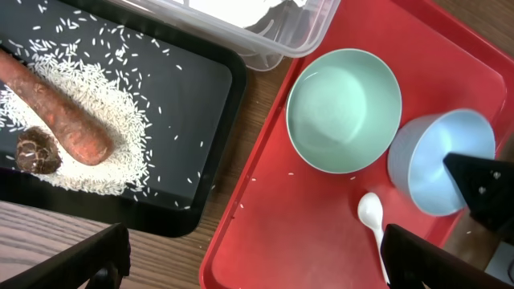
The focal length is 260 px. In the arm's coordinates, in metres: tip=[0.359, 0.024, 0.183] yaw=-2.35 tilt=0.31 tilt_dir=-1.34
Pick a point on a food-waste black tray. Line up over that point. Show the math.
Food-waste black tray: pixel (197, 89)
Where the gripper would land: (227, 145)
Offset right in the picture ≈ -0.029 m
Offset up in the picture ≈ 0.056 m
Picture right, in the arm's axes = (cos(yaw), sin(yaw)) = (cos(-2.35), sin(-2.35)) = (-0.703, -0.711)
Picture up, in the arm's axes = (-sin(yaw), cos(yaw)) = (0.711, -0.703)
Move = offset right · picture right + offset up · picture up = -0.029 · (-0.703, -0.711) + 0.056 · (0.711, -0.703) = (0.060, -0.019) m
Target = tip + move = (0.359, 0.024) + (0.060, -0.019) = (0.419, 0.005) m
Length of the move = √(0.060² + (-0.019)²) = 0.063 m
Lined up already (within 0.02 m)? 0.063 ≥ 0.02, so no
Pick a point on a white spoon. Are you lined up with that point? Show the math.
White spoon: pixel (370, 211)
Where the gripper would land: (227, 145)
Offset right in the picture ≈ 0.174 m
Offset up in the picture ≈ -0.088 m
Picture right, in the arm's axes = (cos(yaw), sin(yaw)) = (cos(-2.35), sin(-2.35)) = (-0.703, -0.711)
Picture up, in the arm's axes = (-sin(yaw), cos(yaw)) = (0.711, -0.703)
Move = offset right · picture right + offset up · picture up = 0.174 · (-0.703, -0.711) + (-0.088) · (0.711, -0.703) = (-0.185, -0.062) m
Target = tip + move = (0.359, 0.024) + (-0.185, -0.062) = (0.174, -0.038) m
Length of the move = √((-0.185)² + (-0.062)²) = 0.195 m
Lined up (within 0.02 m)? 0.195 ≥ 0.02, so no
